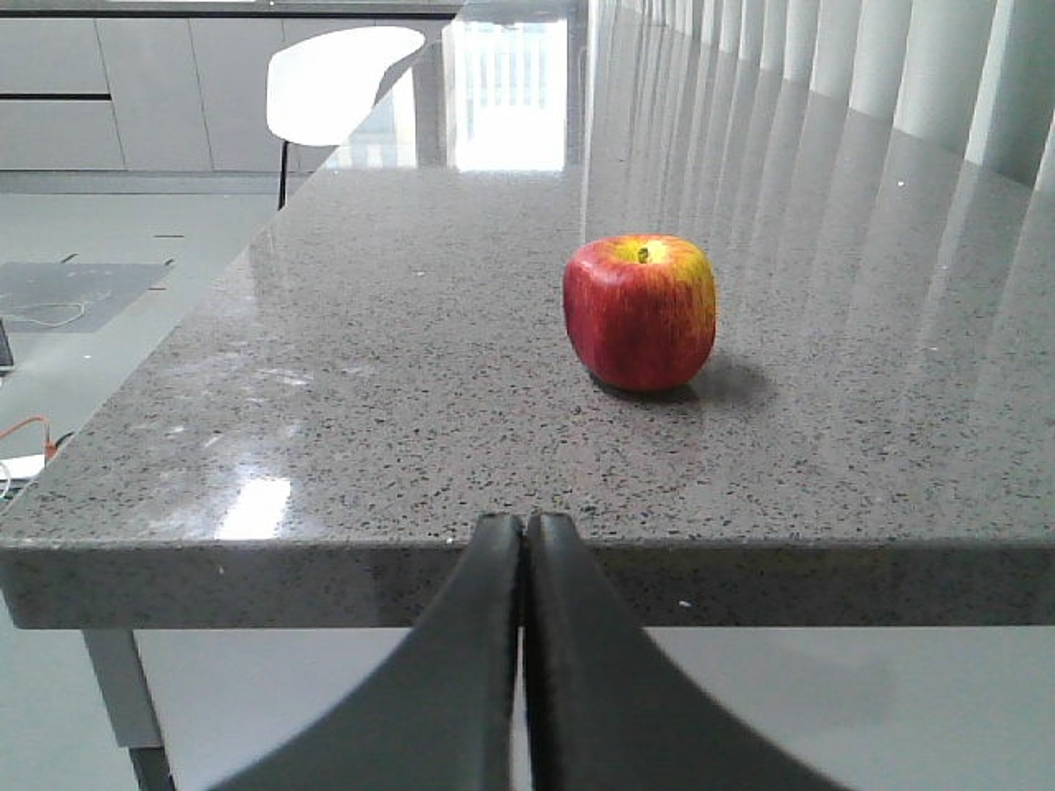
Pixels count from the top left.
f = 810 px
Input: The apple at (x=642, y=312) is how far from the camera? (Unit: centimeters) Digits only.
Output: 35.2
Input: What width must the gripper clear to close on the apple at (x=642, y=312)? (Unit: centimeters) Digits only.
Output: 6.9
